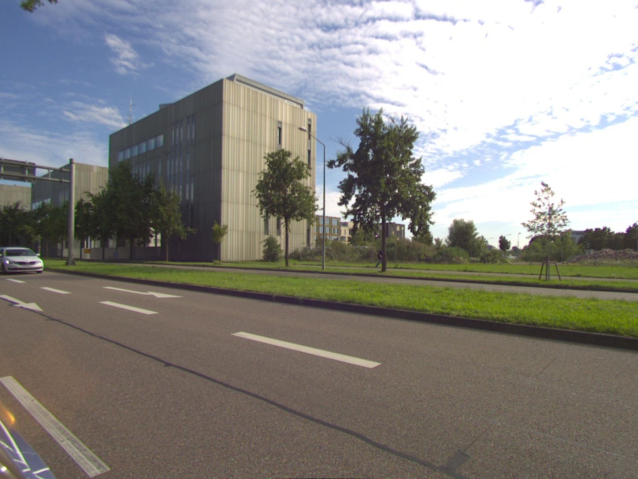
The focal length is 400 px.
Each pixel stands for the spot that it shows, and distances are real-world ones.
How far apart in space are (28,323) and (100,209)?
4878 cm

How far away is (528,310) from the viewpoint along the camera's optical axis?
779 cm

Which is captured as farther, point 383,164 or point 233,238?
point 233,238

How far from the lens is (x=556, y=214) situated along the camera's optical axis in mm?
19269

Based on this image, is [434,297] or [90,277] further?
[90,277]

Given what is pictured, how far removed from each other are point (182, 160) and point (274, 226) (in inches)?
650

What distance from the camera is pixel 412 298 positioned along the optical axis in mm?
9709

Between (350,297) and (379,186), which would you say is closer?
(350,297)

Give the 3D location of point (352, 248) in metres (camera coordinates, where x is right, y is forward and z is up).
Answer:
(5.90, 69.13, -1.53)

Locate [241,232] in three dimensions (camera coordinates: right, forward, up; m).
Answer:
(-10.41, 53.89, 0.97)

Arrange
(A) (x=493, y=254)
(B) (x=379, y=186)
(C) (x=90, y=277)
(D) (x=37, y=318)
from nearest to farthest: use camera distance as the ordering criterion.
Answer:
(D) (x=37, y=318) → (C) (x=90, y=277) → (B) (x=379, y=186) → (A) (x=493, y=254)

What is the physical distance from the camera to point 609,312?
286 inches

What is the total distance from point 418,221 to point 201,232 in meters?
37.8

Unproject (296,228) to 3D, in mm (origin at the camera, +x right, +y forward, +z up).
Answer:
(-3491, 61691, 1629)

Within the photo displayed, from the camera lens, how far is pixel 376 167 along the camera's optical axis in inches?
1002

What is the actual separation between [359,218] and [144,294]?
18.3m

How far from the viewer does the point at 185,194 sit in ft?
190

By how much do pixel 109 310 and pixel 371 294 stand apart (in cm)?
641

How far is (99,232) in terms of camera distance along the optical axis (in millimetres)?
60192

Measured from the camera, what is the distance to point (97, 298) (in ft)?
39.5

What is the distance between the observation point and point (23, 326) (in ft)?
25.5

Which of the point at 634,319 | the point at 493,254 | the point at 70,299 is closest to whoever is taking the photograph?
the point at 634,319

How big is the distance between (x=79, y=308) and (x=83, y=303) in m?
1.04
